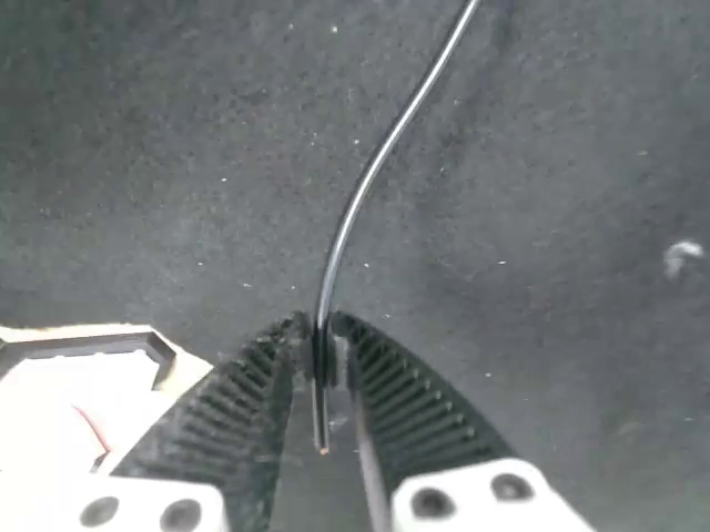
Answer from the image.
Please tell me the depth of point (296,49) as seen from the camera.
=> 13.9 centimeters
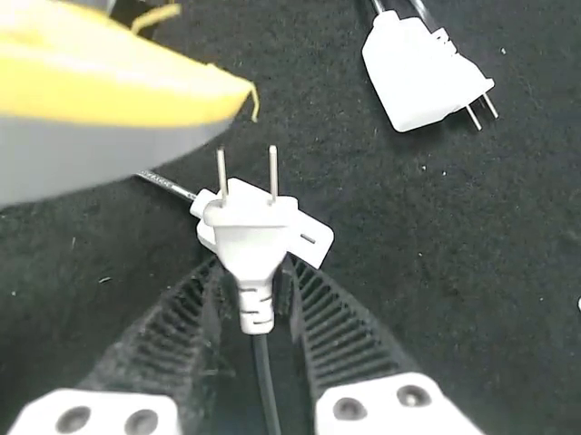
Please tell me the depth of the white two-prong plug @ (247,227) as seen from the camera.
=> 11.2 centimeters
